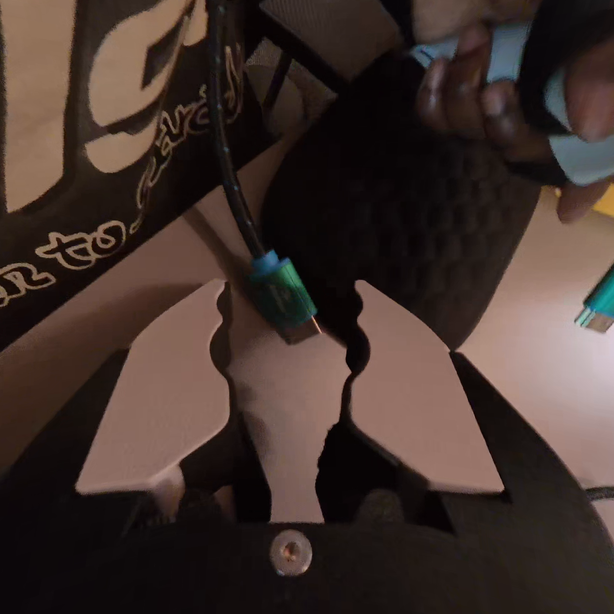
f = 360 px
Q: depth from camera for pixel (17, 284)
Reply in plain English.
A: In this image, the depth of pixel (17, 284) is roughly 122 millimetres.
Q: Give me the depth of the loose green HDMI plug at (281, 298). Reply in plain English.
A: The depth of the loose green HDMI plug at (281, 298) is 149 millimetres.
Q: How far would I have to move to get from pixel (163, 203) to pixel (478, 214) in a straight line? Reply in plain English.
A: The 3D distance between pixel (163, 203) and pixel (478, 214) comes to 158 millimetres.
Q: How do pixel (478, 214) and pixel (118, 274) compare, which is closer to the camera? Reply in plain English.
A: Between pixel (478, 214) and pixel (118, 274), the lens is nearest to pixel (118, 274).
